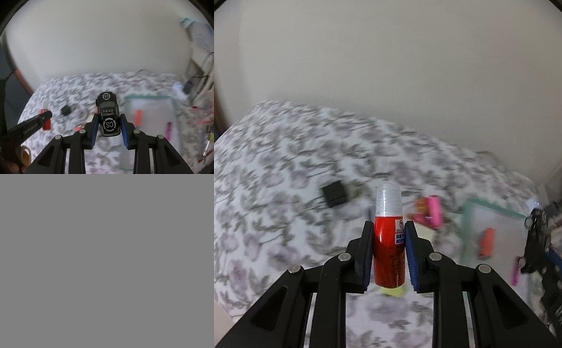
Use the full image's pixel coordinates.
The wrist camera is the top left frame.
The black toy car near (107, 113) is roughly 3 cm across.
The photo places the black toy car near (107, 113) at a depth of 11 cm.
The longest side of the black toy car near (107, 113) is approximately 7 cm.
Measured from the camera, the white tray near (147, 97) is 34 cm away.
